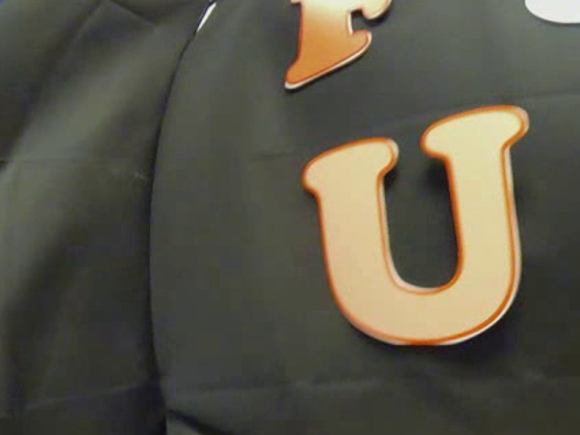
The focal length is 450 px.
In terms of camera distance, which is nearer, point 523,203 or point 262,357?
point 523,203

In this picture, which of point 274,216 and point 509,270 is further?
point 274,216

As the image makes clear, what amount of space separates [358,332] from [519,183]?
0.299 metres

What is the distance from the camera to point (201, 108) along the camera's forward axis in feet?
2.542

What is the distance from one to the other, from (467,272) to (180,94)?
2.156 ft

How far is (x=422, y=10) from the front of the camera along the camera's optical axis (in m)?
0.631

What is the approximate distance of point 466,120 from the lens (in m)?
0.518

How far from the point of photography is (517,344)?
44.0 centimetres

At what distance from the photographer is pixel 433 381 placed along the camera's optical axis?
495 mm

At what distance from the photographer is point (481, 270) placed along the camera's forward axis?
46.3 cm

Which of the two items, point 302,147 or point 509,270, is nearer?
point 509,270

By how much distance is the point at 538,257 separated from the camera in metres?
0.441

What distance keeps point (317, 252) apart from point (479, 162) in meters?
0.258

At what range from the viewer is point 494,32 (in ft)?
1.791

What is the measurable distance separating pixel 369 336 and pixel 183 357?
1.011 feet

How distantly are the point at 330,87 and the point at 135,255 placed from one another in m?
0.418

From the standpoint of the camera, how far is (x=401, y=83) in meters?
0.609

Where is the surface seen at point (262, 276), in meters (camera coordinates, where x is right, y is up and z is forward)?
(-0.040, -0.092, 0.628)

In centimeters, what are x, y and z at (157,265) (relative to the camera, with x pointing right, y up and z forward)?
(-22.6, -7.1, 70.3)

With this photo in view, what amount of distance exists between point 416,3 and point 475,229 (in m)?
0.467

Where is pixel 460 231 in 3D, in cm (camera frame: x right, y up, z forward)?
(20.1, -1.6, 48.7)
